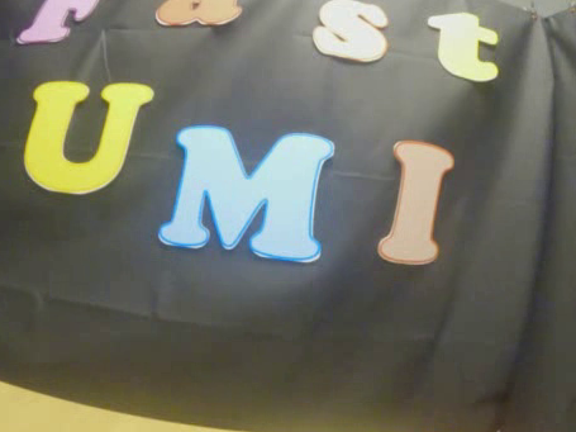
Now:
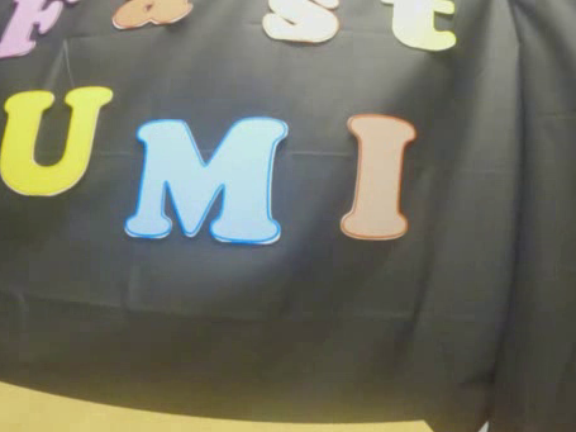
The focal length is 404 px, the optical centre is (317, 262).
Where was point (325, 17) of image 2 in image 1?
[374, 36]
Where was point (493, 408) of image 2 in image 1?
[503, 424]
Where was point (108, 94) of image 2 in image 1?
[148, 93]
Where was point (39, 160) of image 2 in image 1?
[69, 155]
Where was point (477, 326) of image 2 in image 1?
[494, 350]
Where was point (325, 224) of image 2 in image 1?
[364, 247]
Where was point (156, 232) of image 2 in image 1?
[192, 241]
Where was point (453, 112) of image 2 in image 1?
[490, 143]
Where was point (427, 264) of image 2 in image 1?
[452, 289]
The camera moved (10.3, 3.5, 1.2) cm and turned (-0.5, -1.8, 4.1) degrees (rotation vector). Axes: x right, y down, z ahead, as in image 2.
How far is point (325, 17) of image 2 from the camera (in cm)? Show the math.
In image 1: (374, 36)
Lens distortion: too large to triangulate
Depth by eye ≈ 83.4 cm
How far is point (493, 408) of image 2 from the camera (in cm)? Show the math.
In image 1: (503, 424)
Lens distortion: too large to triangulate
Depth by eye ≈ 83.5 cm
